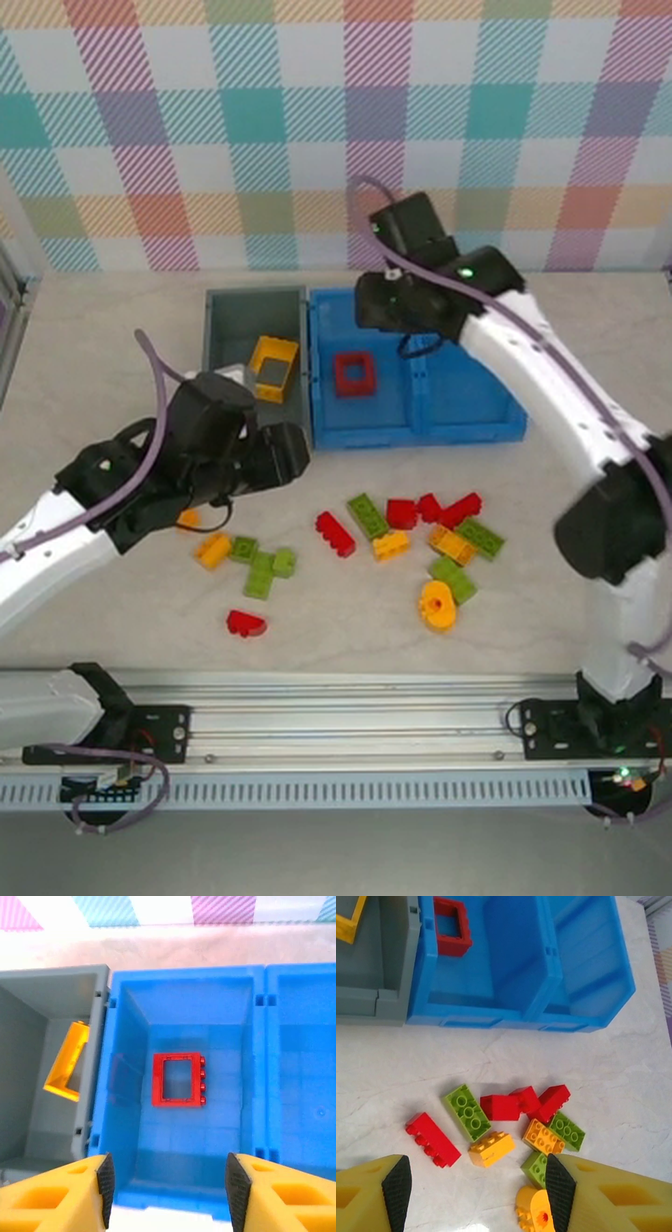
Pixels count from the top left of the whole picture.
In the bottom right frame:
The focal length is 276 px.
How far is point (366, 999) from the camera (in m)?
0.257
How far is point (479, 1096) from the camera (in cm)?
36.2
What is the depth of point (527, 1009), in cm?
33.8
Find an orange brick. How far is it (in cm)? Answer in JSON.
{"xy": [491, 1148], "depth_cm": 31.9}
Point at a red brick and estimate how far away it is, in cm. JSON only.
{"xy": [432, 1139], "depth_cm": 29.1}
